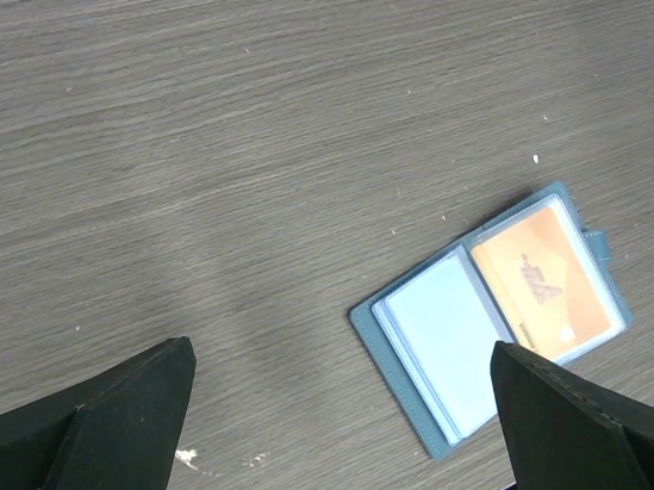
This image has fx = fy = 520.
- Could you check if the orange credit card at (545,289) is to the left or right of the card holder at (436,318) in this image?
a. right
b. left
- a
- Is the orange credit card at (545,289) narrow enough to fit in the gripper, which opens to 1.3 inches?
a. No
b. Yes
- a
